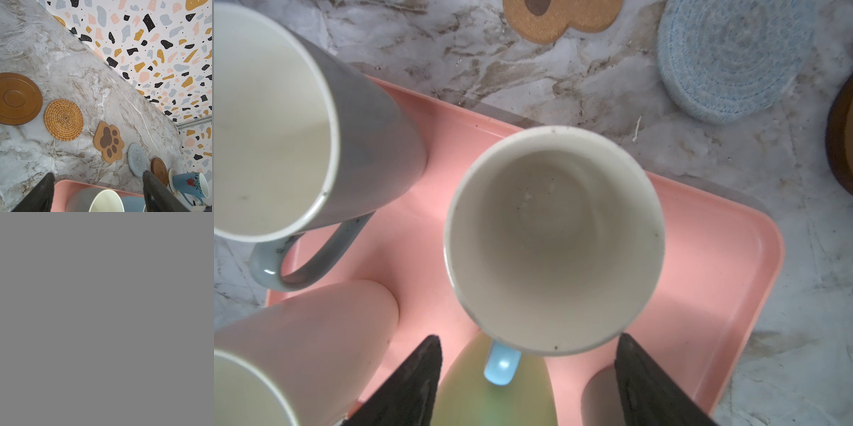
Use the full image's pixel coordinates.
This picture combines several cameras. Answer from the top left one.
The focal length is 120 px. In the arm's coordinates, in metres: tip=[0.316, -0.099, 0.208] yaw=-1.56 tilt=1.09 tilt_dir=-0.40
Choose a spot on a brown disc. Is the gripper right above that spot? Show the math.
Brown disc: at (10, 98)
Spot straight below the gripper: (34, 180)
Offset right in the image: about -0.079 m
Offset up in the image: about 0.141 m
Image right, in the arm's axes = (cos(yaw), sin(yaw)) = (cos(-1.56), sin(-1.56)) = (0.011, -1.000)
Image up, in the arm's axes = (-sin(yaw), cos(yaw)) = (1.000, 0.011)
Move = offset right * image right + offset up * image up = -0.079 * (0.011, -1.000) + 0.141 * (1.000, 0.011) = (0.140, 0.081) m
Target = tip + move = (0.316, -0.099) + (0.140, 0.081) = (0.456, -0.018) m
Length of the move = sqrt(0.140^2 + 0.081^2) = 0.162 m
Lined up (within 0.02 m)? 0.162 >= 0.02, so no
